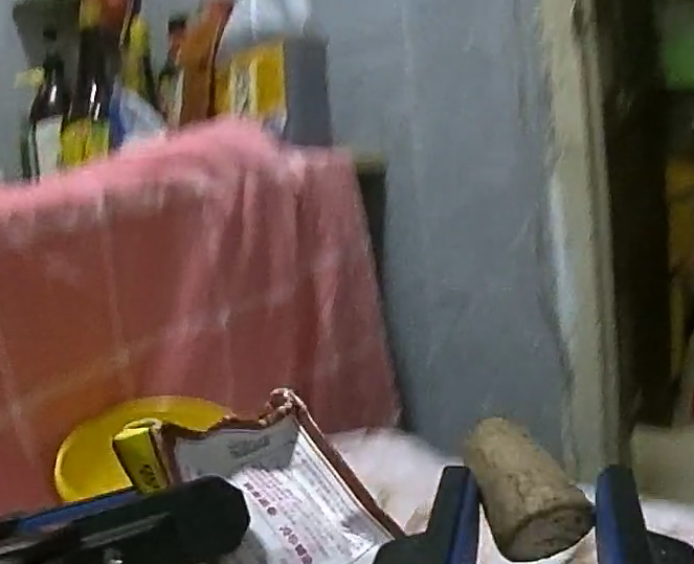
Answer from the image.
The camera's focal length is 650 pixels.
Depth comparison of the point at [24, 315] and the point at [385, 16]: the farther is the point at [385, 16].
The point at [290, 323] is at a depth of 618 mm.
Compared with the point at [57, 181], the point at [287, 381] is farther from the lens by 187 mm.
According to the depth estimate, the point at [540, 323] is 728 mm from the camera.
